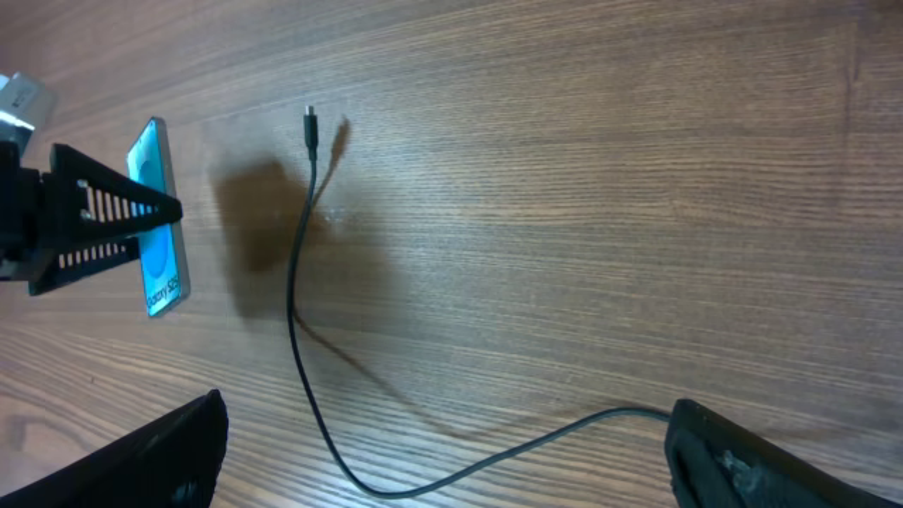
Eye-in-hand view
The lateral move that lines the hand up with the phone at 164,265 is 21 cm to the left.
Only counting the approach direction, the phone at 164,265 is forward of the fingertip plane by 22 cm.
